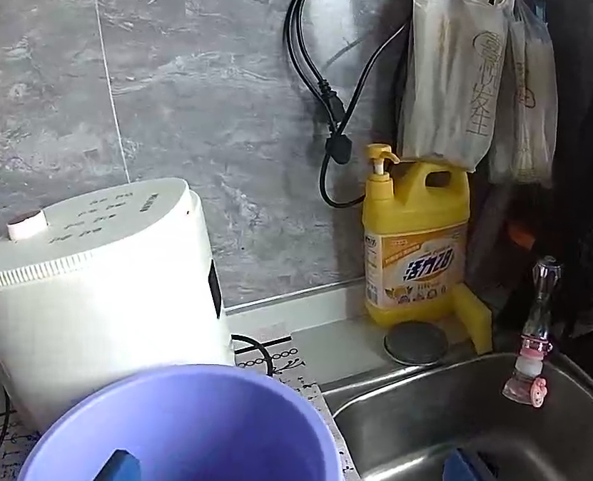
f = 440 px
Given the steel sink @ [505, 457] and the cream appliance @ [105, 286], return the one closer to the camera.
cream appliance
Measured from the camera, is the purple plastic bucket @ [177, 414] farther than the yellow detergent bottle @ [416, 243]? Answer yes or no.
no
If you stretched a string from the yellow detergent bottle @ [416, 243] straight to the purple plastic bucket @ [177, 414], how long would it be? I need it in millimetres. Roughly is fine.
355
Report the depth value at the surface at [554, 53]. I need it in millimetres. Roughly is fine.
482
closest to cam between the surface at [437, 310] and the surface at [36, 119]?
surface at [36, 119]
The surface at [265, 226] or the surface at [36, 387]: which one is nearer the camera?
surface at [36, 387]
